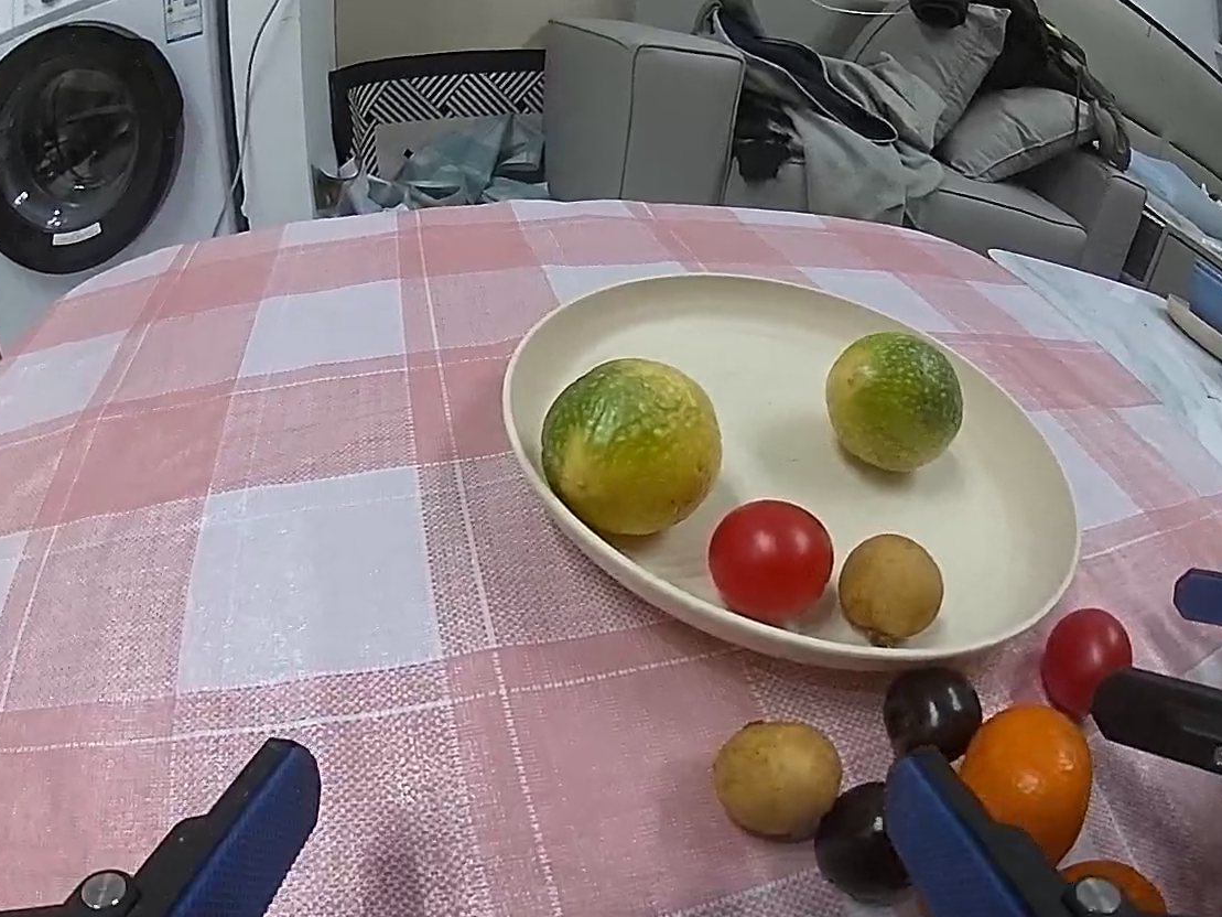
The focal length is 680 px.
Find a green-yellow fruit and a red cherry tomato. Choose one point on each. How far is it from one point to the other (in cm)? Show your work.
Green-yellow fruit: pixel (633, 438), depth ≈ 15.9 cm
Red cherry tomato: pixel (768, 548), depth ≈ 15.8 cm
Difference in the image plane ≈ 4.2 cm
Depth difference = 15.9 − 15.8 = 0.1 cm
Distance = √(difference in the image plane² + depth difference²) = √(4.2² + 0.1²) = 4.2 cm
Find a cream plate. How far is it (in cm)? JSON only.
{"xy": [988, 508], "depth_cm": 21.6}
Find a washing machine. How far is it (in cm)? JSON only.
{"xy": [107, 190], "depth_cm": 84.9}
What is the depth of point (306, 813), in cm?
10.2
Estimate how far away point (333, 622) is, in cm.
16.7
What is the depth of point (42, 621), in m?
0.15
